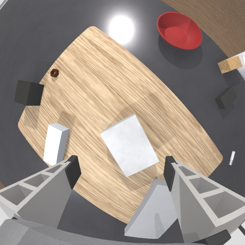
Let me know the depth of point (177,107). 0.247 m.
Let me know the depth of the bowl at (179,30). 0.221 m.
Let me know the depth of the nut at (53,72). 0.250 m.
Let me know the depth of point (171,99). 0.246 m.
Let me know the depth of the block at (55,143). 0.237 m.
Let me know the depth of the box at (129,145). 0.208 m.
